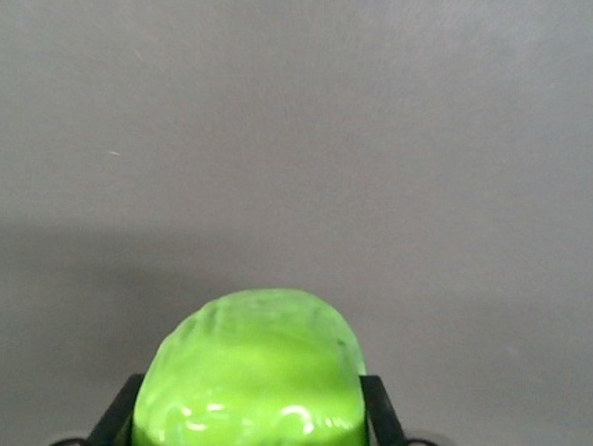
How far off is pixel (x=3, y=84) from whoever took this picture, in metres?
0.332 metres, roughly.
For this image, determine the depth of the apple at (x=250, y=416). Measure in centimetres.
11.4 centimetres or so.
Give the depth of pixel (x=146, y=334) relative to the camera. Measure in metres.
It's roughly 0.364 metres from the lens.
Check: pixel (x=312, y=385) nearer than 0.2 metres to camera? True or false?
True
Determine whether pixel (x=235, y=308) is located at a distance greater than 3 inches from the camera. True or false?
True
